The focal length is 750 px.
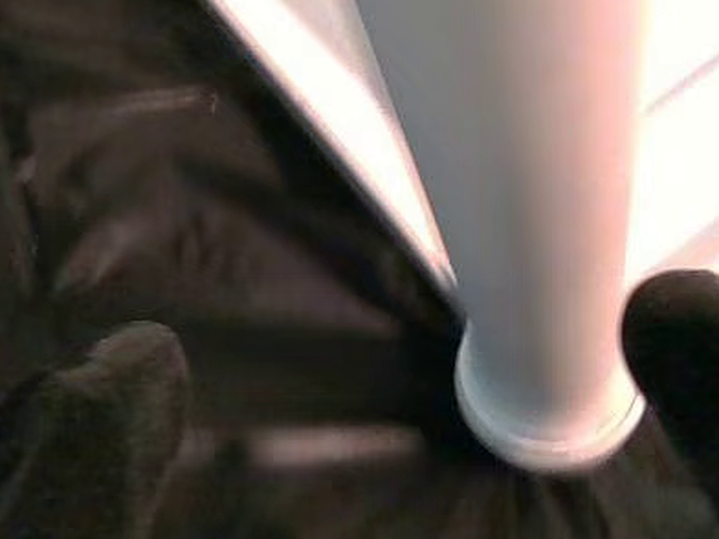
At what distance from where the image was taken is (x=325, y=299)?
0.267 meters

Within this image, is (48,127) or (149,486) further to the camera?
(48,127)

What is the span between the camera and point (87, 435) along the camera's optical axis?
7.3 cm

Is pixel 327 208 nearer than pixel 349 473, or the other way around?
pixel 349 473

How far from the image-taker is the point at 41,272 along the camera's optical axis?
0.249 meters

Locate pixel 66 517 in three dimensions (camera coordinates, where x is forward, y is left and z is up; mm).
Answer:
(67, 26, -22)

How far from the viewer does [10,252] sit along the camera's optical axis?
0.251 m

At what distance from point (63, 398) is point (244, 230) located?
20.9 centimetres

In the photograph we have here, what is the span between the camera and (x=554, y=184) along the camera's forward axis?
0.113 meters

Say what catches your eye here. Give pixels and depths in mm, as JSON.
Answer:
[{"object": "long leg", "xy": [516, 164], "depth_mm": 110}]

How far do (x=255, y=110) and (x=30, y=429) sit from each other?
0.264 m

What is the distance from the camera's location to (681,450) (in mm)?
94

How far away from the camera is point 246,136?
30.8 centimetres

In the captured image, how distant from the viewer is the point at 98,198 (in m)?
0.275

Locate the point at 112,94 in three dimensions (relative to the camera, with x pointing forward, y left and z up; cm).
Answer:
(31.0, 10.5, 7.4)

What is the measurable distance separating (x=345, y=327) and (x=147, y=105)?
0.435 feet

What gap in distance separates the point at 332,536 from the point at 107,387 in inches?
6.13
